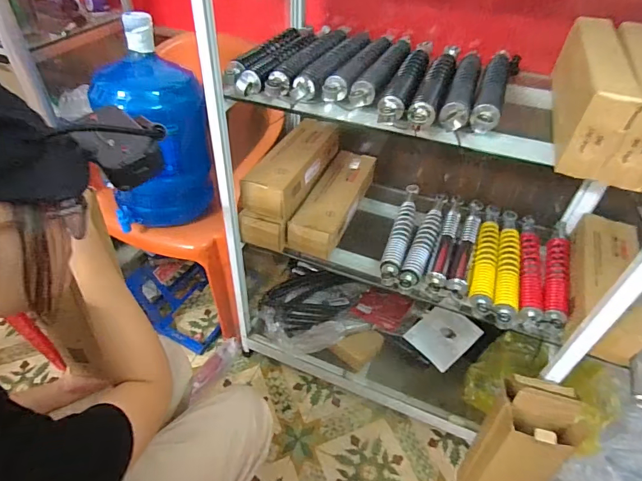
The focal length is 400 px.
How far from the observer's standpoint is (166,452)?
598 millimetres

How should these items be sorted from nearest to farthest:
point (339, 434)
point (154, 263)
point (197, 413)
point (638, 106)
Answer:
point (638, 106)
point (197, 413)
point (339, 434)
point (154, 263)

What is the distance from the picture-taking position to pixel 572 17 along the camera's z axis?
31.53 inches

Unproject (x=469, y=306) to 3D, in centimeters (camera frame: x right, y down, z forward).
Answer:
(29.7, 13.3, 82.5)

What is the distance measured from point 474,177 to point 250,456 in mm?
885

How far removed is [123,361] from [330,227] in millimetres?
526

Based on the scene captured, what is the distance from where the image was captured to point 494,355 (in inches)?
43.90

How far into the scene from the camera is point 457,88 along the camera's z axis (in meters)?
0.685

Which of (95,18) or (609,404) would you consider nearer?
(609,404)

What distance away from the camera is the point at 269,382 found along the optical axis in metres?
1.204

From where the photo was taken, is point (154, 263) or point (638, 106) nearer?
point (638, 106)

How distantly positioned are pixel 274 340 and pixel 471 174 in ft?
2.382

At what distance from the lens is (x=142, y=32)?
2.734ft

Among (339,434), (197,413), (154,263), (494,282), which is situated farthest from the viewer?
(154,263)

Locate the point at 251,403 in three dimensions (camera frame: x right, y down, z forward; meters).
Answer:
(-0.130, 0.302, 0.739)

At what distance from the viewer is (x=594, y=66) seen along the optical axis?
1.891 feet

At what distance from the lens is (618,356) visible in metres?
0.747

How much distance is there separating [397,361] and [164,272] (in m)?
0.840

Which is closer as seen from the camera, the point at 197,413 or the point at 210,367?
the point at 197,413

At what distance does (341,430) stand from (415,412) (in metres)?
0.210

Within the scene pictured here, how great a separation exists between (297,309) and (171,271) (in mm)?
537

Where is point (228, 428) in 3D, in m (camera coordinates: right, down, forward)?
(-0.156, 0.316, 0.669)

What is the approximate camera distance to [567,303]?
820 mm
